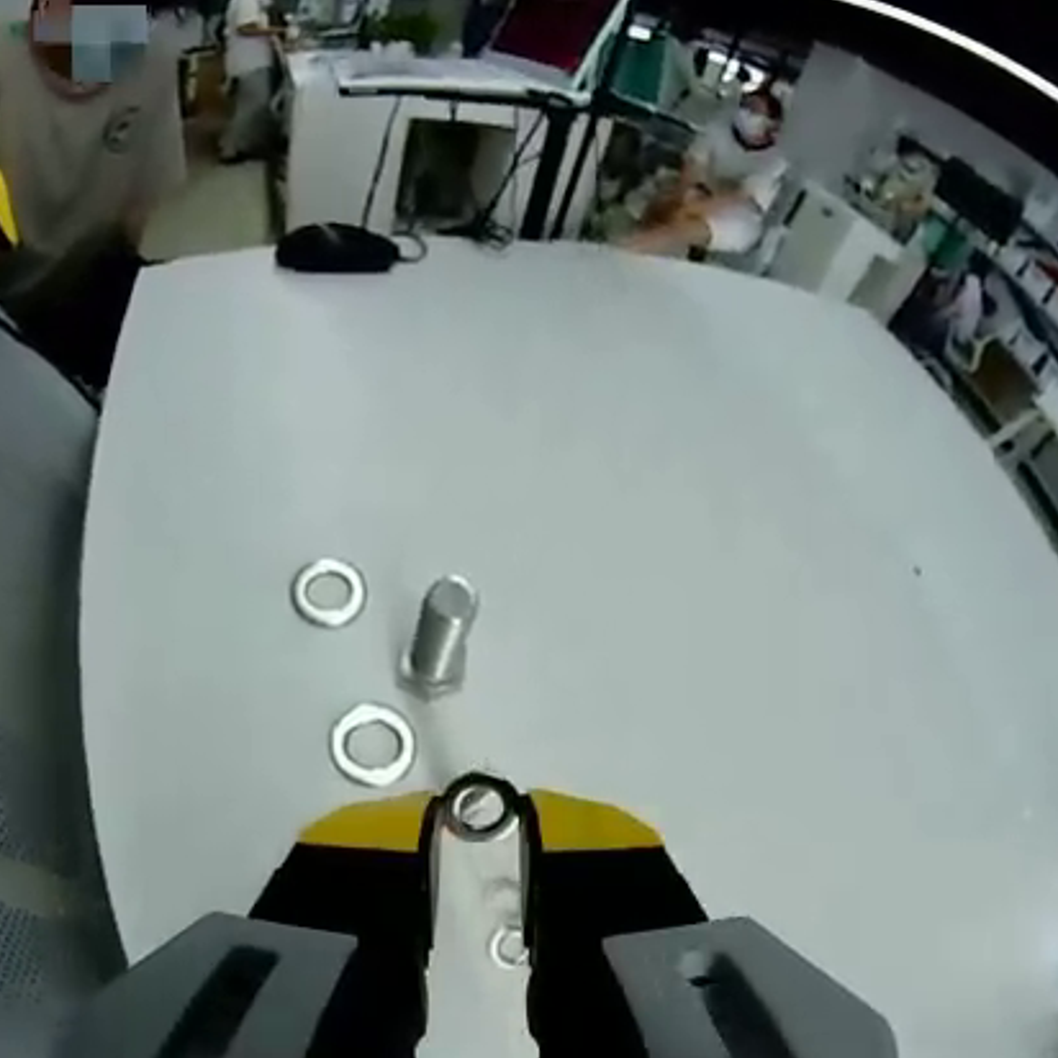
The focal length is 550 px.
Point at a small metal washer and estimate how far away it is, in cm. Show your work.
Position in the image: (371, 715)
Opposite edges: (343, 717), (402, 775)
Span in pixels = √((402 − 343)² + (775 − 717)²) = 83 px
Physical span ≈ 3.5 cm
Distance = focal length × physical span / span in pixels = 550 × 3.5 / 83 = 23.2 cm
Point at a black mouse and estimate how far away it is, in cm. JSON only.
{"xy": [319, 247], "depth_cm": 41.5}
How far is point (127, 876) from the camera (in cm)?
16.6
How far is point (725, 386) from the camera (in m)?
0.433
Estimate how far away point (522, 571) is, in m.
0.283
